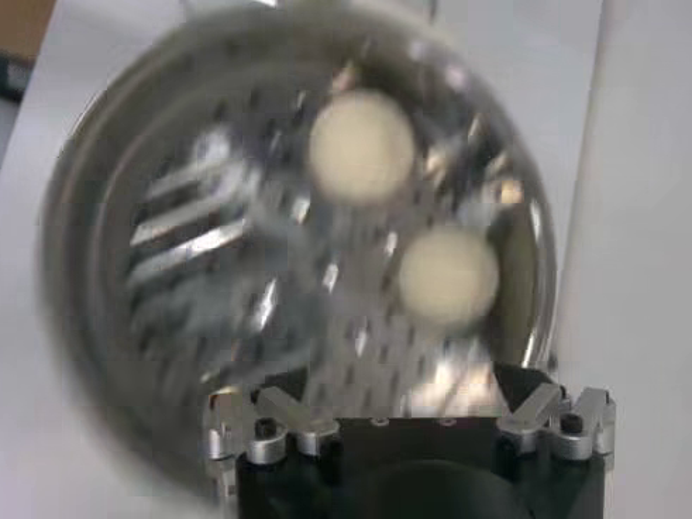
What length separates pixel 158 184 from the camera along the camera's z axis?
0.31 m

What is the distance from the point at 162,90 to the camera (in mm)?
288

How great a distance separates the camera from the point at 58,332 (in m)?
0.23

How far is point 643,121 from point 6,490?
74.3 cm

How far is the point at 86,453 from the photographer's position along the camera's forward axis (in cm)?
42.3

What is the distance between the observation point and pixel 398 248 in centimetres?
34.5

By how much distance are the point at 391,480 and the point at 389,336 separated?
20.9cm

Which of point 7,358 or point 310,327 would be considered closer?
point 310,327

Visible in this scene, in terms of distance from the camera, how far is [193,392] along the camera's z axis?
11.97 inches

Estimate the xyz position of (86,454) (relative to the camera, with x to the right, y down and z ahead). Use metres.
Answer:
(-0.226, 0.171, 0.423)

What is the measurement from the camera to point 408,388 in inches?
13.24

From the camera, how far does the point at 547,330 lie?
29.4 centimetres

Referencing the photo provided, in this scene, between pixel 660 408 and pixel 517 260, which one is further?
pixel 660 408

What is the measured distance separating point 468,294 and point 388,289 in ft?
0.20

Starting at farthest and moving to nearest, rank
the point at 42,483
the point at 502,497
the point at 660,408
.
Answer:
the point at 660,408
the point at 42,483
the point at 502,497

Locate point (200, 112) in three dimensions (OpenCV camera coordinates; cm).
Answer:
(-9.7, -9.9, 32.4)

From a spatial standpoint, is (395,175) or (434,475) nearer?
(434,475)

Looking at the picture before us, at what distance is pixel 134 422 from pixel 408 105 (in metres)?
0.27

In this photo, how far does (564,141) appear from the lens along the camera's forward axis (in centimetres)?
55.7

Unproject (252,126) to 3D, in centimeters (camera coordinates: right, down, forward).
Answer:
(-6.4, -9.3, 33.4)

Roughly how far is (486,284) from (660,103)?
397mm

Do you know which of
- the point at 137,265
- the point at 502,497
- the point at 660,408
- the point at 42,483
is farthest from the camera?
the point at 660,408

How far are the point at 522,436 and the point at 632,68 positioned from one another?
0.61 m
